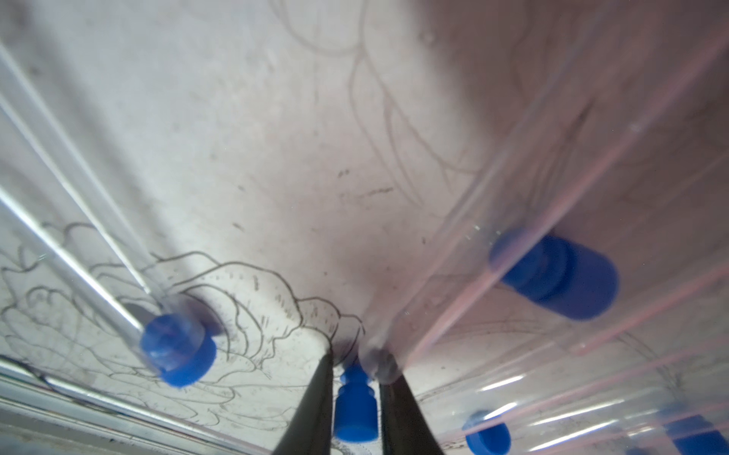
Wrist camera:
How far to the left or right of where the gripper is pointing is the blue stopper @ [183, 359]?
Left 0.05 m
